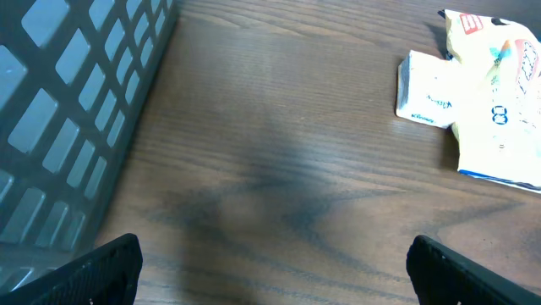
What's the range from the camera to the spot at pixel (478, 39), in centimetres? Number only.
28.6

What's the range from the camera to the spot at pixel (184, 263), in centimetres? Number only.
19.7

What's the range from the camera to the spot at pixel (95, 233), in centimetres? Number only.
18.3

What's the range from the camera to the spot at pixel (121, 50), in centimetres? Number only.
17.2

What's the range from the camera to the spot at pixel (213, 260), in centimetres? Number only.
20.0

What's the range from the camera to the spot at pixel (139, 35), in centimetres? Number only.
19.6

